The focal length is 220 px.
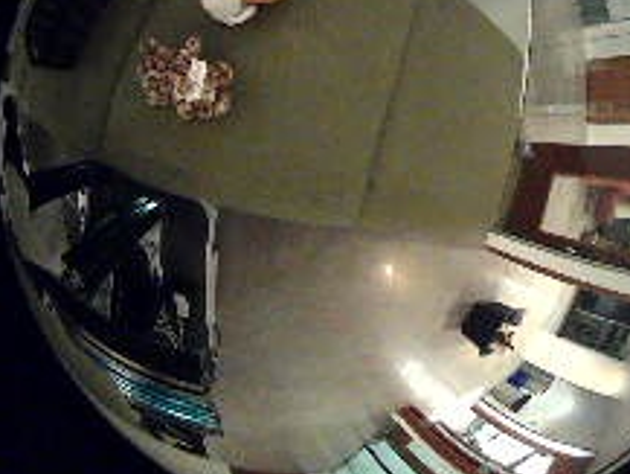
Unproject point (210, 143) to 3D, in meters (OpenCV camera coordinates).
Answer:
(-0.191, -0.141, 0.361)

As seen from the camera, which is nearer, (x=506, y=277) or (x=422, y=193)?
(x=422, y=193)

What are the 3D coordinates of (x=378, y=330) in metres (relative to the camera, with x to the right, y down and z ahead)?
(0.342, 0.587, 1.346)

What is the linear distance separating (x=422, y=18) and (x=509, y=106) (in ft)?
1.513

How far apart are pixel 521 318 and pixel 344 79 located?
75.76 inches

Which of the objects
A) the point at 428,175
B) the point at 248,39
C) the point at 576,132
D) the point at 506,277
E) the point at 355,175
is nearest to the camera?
the point at 248,39

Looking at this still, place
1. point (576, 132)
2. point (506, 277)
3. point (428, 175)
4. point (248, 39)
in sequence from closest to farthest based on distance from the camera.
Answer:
point (248, 39) < point (428, 175) < point (576, 132) < point (506, 277)

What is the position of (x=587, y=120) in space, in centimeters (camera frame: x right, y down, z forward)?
(179.5, -55.9, 54.8)

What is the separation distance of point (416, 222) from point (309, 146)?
0.328m

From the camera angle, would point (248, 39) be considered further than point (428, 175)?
No

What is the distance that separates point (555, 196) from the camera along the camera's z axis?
3.348 ft

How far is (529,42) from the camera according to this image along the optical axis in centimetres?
74.8

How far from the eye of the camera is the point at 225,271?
99.6 centimetres

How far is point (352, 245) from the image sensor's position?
1.075 metres

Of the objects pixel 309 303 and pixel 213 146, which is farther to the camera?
pixel 309 303

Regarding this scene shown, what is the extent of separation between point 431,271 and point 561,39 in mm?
2294

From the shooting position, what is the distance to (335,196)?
1.468 ft

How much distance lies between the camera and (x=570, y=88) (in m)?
0.590

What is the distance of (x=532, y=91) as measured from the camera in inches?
35.02

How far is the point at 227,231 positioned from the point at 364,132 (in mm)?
722

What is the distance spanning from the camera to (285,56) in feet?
1.013

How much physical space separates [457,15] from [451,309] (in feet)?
5.862

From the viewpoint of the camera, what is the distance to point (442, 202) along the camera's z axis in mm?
519
